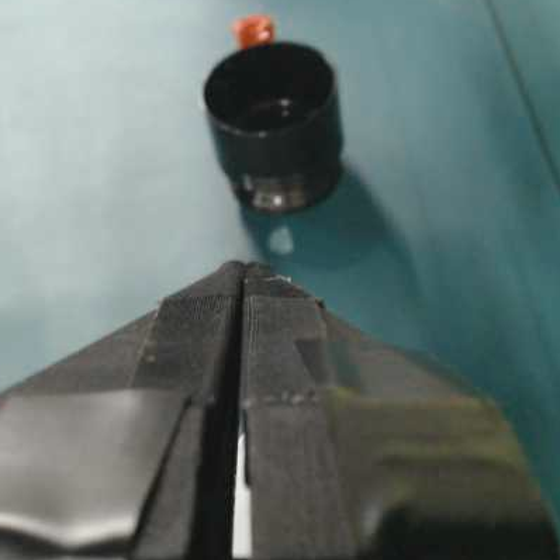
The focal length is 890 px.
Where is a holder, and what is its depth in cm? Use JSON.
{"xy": [273, 111], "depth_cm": 51.3}
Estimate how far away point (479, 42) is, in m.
0.56
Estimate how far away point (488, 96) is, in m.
0.53
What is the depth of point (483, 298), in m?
0.43
